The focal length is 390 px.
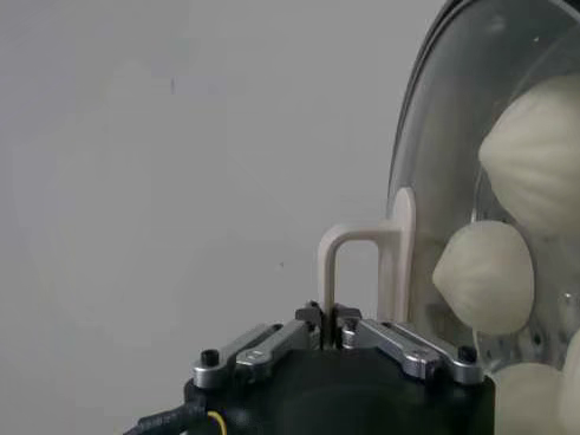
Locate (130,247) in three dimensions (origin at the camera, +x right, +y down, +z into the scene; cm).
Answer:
(-20.6, 3.9, 50.9)

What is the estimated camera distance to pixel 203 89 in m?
0.476

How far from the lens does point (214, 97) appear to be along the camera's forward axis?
1.564ft

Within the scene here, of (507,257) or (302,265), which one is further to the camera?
(302,265)

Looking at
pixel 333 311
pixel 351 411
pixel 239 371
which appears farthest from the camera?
pixel 333 311

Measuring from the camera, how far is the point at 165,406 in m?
0.547

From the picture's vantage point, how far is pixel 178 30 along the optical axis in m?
0.467

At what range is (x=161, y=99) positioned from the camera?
47.9 cm

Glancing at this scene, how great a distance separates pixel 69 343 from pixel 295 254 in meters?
0.333

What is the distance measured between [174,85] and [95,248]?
23.2 cm

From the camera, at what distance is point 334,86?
1.546ft

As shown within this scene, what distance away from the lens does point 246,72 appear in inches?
18.57

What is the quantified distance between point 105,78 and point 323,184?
29.5cm

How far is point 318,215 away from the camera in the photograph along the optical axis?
496mm

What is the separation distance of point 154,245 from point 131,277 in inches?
2.13

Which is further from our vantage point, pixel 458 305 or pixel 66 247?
pixel 66 247

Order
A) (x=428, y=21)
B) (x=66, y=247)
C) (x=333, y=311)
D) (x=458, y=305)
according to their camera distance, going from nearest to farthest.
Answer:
(x=333, y=311), (x=458, y=305), (x=428, y=21), (x=66, y=247)

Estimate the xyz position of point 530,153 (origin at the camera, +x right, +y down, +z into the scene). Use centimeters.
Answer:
(10.7, -2.8, 16.7)

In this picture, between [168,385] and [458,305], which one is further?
[168,385]

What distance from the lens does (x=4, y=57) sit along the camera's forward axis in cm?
48.2

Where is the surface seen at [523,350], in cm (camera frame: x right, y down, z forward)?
(15.4, 8.8, 24.7)

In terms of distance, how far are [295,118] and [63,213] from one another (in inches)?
12.66
